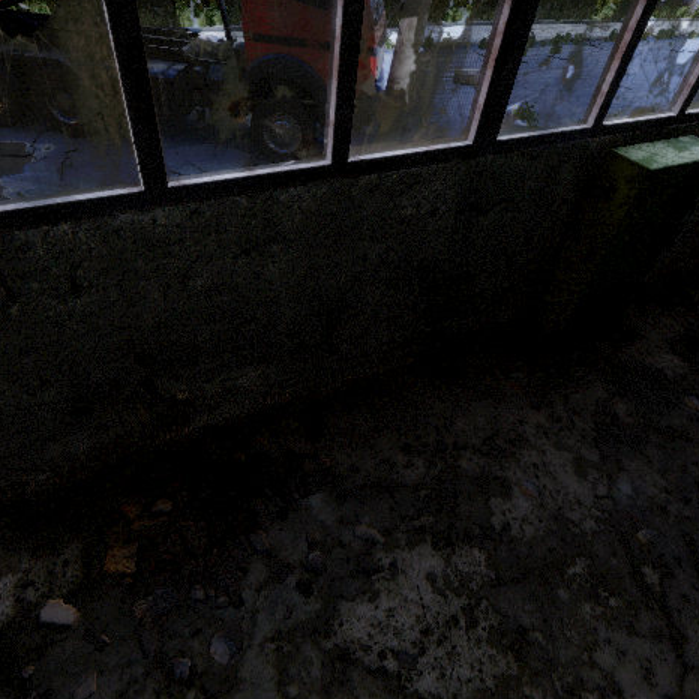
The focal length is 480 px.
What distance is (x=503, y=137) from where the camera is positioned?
4.19 metres

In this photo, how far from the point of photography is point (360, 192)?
146 inches

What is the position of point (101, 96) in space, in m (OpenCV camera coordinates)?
(-4.88, -4.93, 9.43)

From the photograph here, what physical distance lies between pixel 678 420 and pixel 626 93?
15.0 meters

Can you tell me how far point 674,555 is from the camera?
4.49 meters

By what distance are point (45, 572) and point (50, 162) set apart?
7799 millimetres

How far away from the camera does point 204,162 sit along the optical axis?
9.68 m

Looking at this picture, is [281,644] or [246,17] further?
[246,17]

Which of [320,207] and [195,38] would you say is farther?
[195,38]

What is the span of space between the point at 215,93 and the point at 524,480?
29.1ft

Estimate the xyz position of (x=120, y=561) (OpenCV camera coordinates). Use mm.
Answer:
(-1860, 1726, 3771)

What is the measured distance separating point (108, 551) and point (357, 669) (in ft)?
7.28

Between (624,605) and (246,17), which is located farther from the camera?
(246,17)

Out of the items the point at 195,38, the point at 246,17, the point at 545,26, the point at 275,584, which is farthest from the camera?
the point at 545,26

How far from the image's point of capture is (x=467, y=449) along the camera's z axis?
5.12 meters

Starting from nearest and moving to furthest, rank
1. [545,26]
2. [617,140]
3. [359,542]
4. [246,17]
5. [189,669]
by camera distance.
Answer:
[189,669], [359,542], [617,140], [246,17], [545,26]

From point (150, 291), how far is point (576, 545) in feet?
14.1

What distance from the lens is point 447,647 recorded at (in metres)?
3.71

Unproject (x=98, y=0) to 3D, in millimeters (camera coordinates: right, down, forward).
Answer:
(-9484, -13073, 18229)

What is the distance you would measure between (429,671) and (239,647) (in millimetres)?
1457

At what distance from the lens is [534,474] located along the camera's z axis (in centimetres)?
497

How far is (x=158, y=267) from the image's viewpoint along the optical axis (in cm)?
326

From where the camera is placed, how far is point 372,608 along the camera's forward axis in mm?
3854
